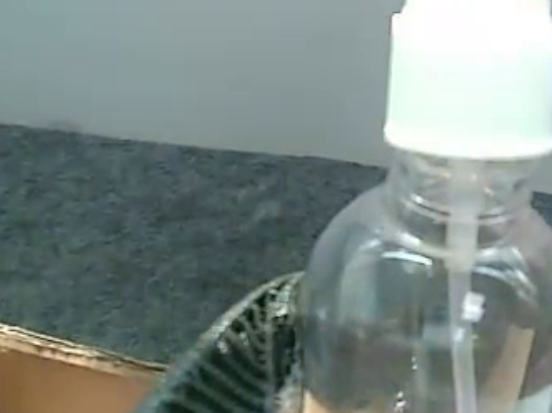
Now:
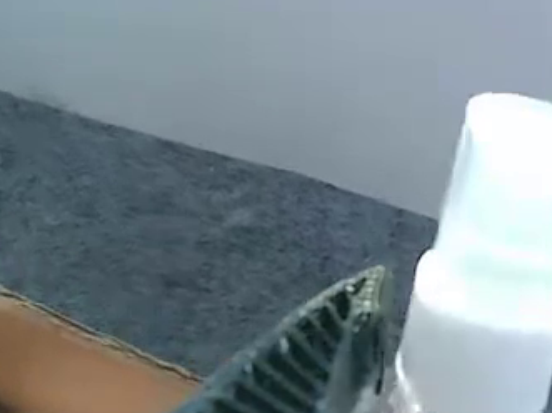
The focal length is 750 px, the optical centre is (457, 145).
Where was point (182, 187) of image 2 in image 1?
[207, 189]
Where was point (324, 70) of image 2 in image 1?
[326, 46]
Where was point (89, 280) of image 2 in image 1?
[124, 294]
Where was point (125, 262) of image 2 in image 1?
[158, 271]
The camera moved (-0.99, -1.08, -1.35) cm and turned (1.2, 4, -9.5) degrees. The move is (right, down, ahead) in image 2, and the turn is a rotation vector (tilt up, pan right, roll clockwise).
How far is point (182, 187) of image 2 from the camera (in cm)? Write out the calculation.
Match in image 1: (207, 189)
Lens distortion: small
Corrected for the turn = (207, 189) rotated by (-1.2, -4, 9.5) degrees = (142, 159)
Parallax in x = 142 − 182 = -40 px
Pixels from centre = 142 − 457 = -315 px
Depth = (focal length × move right − pixels from centre × move ahead) / parallax = (750 × (-0.99) − (-315) × (-1.35)) / (-40) = (-742.5 − 425.25) / (-40) = -1167.75 / (-40) = 29.2 cm
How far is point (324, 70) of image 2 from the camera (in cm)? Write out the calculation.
Match in image 1: (326, 46)
Lens distortion: small
Corrected for the turn = (326, 46) rotated by (-1.2, -4, 9.5) degrees = (289, 36)
Parallax in x = 289 − 324 = -35 px
Pixels from centre = 289 − 457 = -168 px
Depth = (focal length × move right − pixels from centre × move ahead) / parallax = (750 × (-0.99) − (-168) × (-1.35)) / (-35) = (-742.5 − 226.8) / (-35) = -969.3 / (-35) = 27.7 cm
